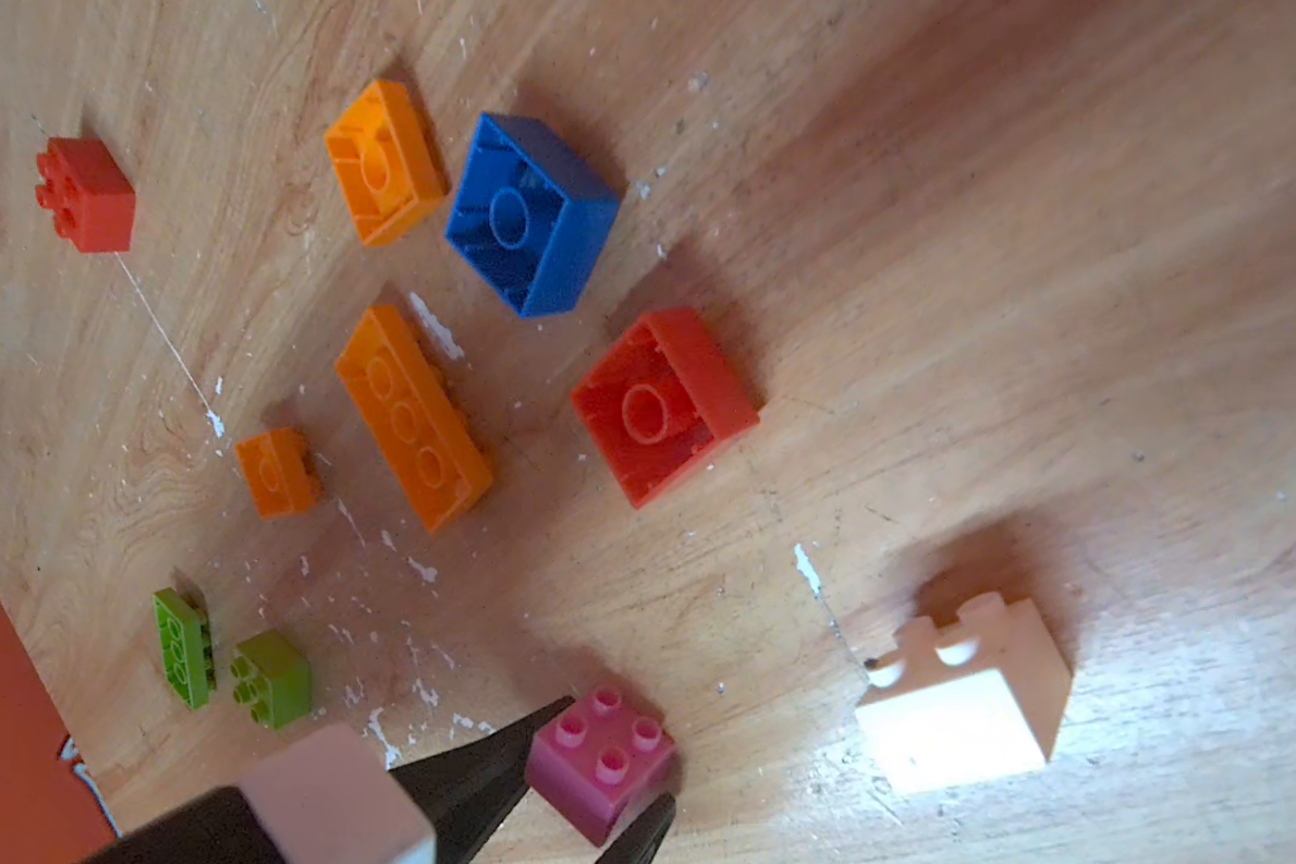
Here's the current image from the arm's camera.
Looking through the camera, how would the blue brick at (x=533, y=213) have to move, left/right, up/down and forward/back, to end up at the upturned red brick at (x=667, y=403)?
Right: 32 mm, down: 43 mm, back: 7 mm.

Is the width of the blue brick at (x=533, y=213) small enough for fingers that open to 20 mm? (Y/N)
N.

